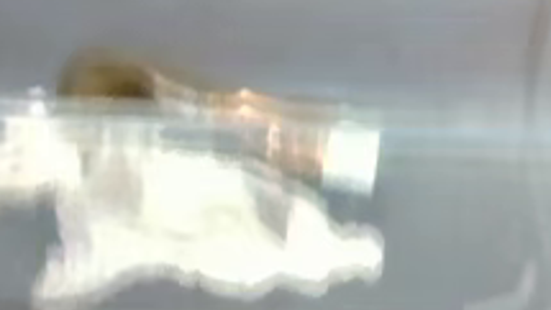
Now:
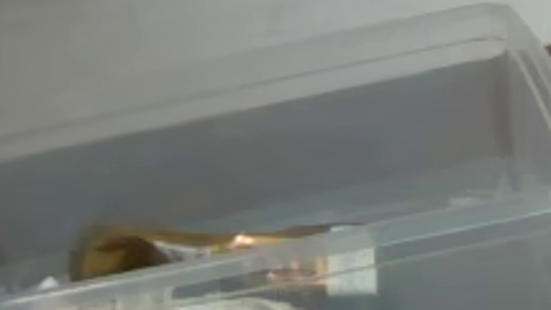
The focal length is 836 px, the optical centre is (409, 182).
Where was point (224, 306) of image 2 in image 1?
[214, 157]
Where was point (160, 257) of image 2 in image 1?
[155, 91]
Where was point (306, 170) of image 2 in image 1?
[321, 45]
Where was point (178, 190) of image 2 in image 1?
[184, 33]
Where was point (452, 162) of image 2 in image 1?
[470, 74]
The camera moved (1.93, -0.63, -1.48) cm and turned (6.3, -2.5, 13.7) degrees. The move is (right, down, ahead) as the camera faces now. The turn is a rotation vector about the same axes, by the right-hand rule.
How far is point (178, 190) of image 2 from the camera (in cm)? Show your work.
In image 1: (184, 33)
Lens distortion: small
Without the rotation = (184, 33) rotated by (-6.3, 2.5, -13.7) degrees = (207, 178)
Shift in x = 207 - 178 = 29 px
Pixels from centre = 207 - 409 = -202 px
Depth = (focal length · move right - pixels from centre · move ahead) / shift = (836 · 1.93 - (-202) · (-1.48)) / 29 = (1613.48 - 298.96) / 29 = 1314.52 / 29 = 45.3 cm
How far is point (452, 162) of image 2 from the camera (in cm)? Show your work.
In image 1: (470, 74)
Lens distortion: small
Without the rotation = (470, 74) rotated by (-6.3, 2.5, -13.7) degrees = (489, 150)
Shift in x = 489 - 452 = 37 px
Pixels from centre = 489 - 409 = 80 px
Depth = (focal length · move right - pixels from centre · move ahead) / shift = (836 · 1.93 - 80 · (-1.48)) / 37 = (1613.48 - (-118.4)) / 37 = 1731.88 / 37 = 46.8 cm
